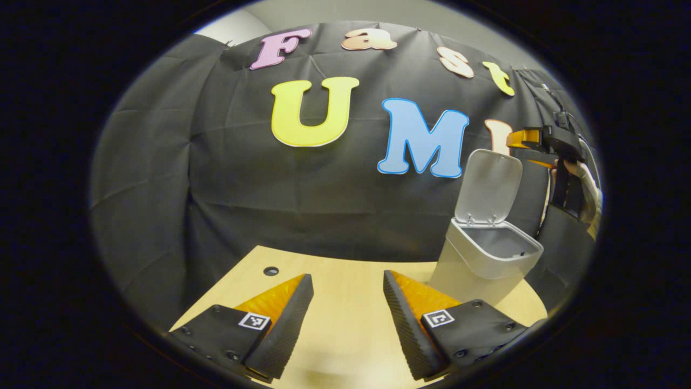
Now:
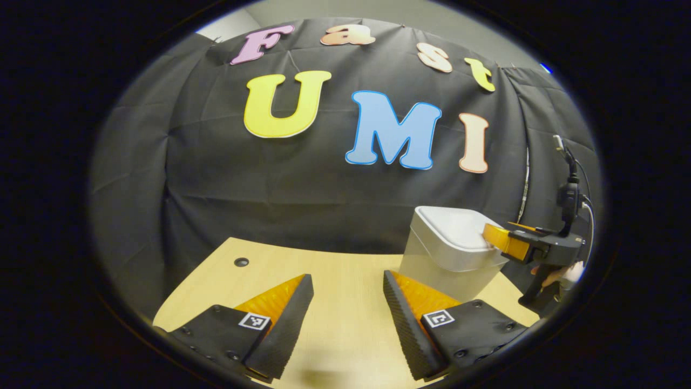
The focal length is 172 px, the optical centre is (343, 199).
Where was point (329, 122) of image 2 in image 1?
[359, 130]
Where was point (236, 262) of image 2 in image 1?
[265, 271]
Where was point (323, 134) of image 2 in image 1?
[354, 143]
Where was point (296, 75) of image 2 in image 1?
[322, 82]
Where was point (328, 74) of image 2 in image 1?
[356, 81]
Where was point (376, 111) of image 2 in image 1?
[407, 119]
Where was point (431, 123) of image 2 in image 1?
[460, 131]
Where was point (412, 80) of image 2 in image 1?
[437, 86]
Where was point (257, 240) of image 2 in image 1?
[286, 249]
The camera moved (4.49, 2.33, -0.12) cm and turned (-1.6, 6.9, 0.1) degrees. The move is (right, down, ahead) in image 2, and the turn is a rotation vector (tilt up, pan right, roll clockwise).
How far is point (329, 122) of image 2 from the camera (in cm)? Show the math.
Match in image 1: (359, 130)
Lens distortion: too large to triangulate
Depth by eye ≈ 59.1 cm
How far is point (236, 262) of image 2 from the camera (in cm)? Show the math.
Match in image 1: (265, 271)
Lens distortion: too large to triangulate
Depth by eye ≈ 49.7 cm
